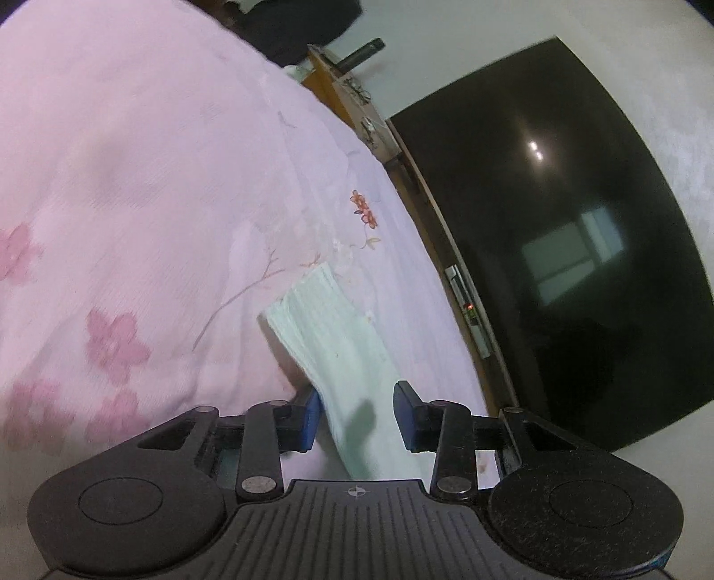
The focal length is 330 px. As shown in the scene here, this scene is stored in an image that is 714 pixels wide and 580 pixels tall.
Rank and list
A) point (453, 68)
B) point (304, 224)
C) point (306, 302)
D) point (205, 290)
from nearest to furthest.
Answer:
point (205, 290) < point (306, 302) < point (304, 224) < point (453, 68)

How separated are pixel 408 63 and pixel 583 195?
993mm

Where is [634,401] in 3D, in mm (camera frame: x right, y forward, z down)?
(744, 637, 249)

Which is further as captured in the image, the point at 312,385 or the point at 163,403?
the point at 312,385

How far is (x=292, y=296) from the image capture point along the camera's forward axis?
0.535 feet

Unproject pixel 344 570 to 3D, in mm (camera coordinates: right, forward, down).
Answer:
(-2, 40, 40)

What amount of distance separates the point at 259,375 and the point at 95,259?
76 millimetres

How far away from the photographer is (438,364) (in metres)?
0.34

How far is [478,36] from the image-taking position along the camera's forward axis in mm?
1016

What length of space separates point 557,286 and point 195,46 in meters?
0.88

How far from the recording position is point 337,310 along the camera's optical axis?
0.19m

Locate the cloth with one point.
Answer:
[352, 383]

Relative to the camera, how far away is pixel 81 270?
75 mm

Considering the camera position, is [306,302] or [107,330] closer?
[107,330]

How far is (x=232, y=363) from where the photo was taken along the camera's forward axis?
0.386 ft

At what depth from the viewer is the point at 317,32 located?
1273 mm

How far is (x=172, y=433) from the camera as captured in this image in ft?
0.26

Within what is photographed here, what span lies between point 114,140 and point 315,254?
134 millimetres
